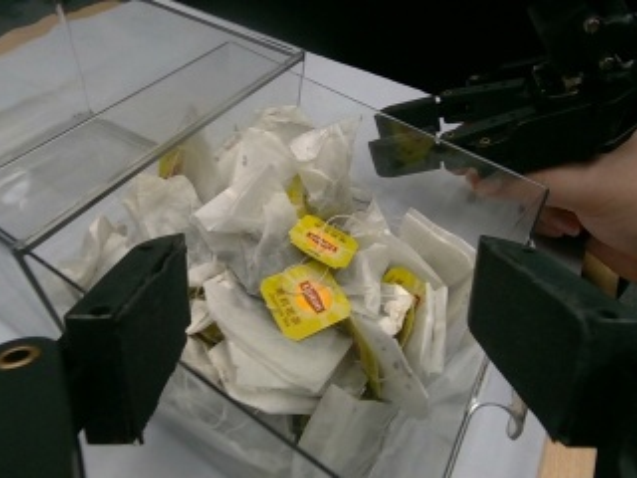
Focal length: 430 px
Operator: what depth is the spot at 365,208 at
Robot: about 21.5 cm
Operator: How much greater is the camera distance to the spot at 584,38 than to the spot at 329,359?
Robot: about 4.2 cm
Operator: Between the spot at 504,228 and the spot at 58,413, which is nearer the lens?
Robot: the spot at 58,413
